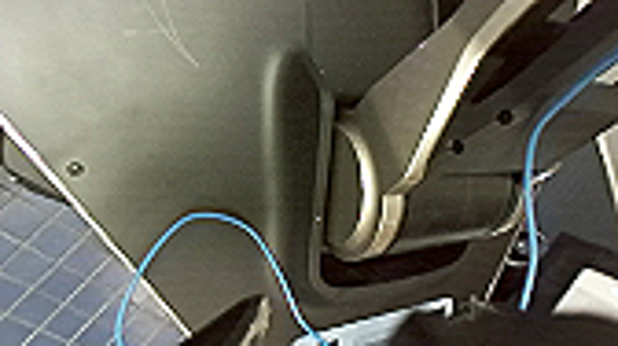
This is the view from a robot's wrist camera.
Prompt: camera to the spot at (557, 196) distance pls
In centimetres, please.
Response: 103.1

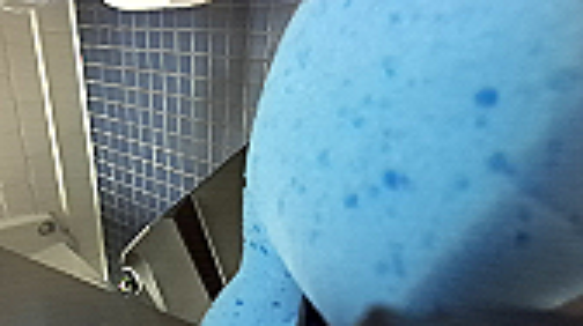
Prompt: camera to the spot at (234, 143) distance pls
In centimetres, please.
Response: 72.0

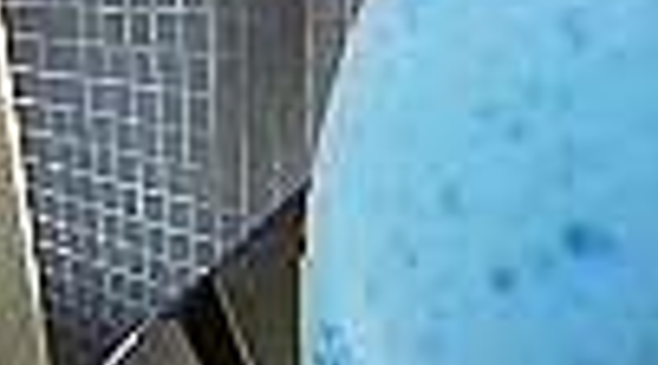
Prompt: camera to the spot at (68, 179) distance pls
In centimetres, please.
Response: 100.3

